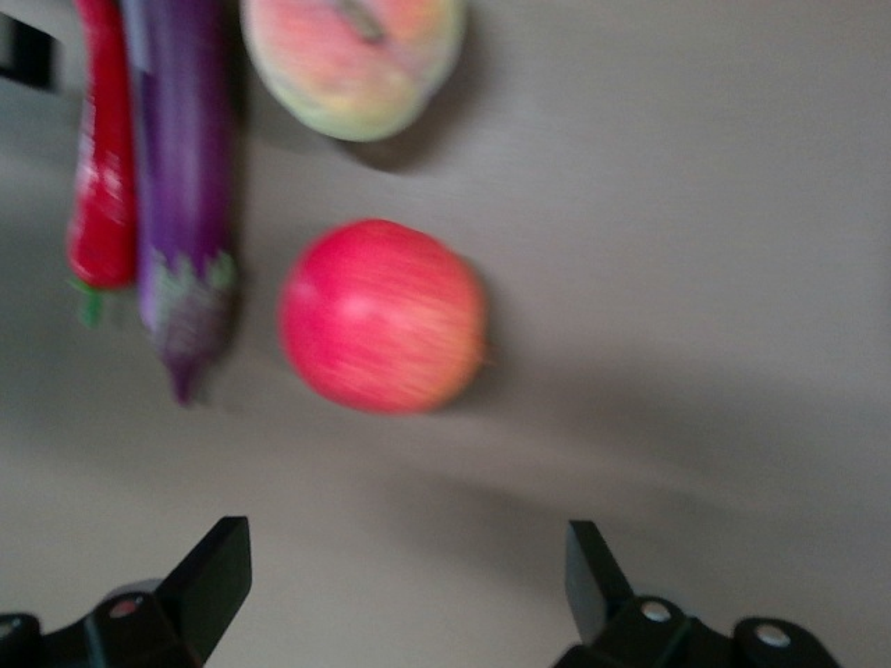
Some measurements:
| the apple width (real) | 8 cm |
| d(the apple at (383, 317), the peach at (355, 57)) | 9 cm |
